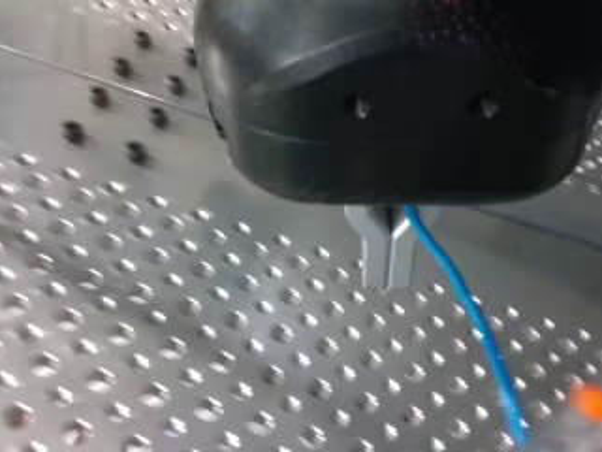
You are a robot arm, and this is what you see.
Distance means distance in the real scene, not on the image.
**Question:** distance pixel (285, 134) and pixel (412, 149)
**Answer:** Roughly 1.9 cm.

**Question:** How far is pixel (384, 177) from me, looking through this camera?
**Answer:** Pixel (384, 177) sits about 8.9 cm away.

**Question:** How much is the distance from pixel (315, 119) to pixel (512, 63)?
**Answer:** Estimated: 2.7 cm.

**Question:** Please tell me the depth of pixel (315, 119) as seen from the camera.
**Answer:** Close to 8.1 cm.

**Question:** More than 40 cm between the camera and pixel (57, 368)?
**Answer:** No.

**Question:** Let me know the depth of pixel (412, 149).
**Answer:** The depth is 8.4 cm.

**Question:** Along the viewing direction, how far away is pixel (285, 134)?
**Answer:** Around 8.4 cm.

